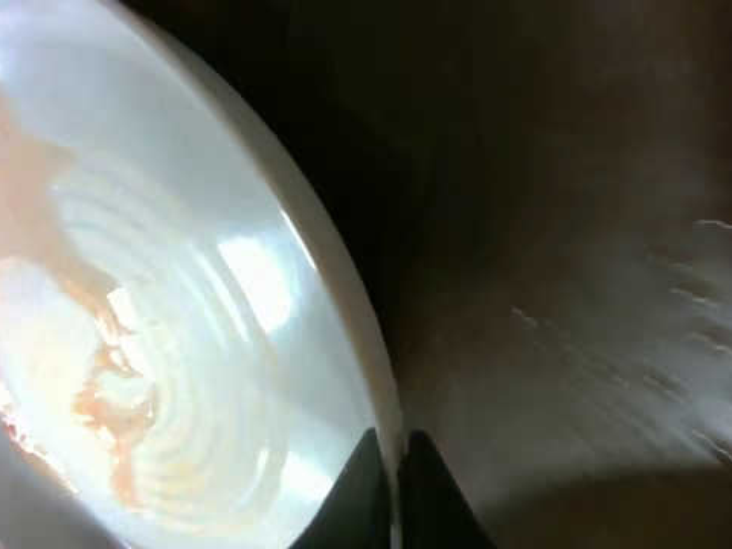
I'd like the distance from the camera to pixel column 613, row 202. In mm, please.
It's 99 mm away.
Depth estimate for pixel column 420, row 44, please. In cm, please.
About 10.4 cm from the camera.
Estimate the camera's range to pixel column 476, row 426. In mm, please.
Around 125 mm.
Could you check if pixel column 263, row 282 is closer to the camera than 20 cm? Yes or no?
Yes.
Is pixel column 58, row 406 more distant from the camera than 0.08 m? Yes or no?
Yes.
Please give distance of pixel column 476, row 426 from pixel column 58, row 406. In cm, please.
Looks like 12.7 cm.
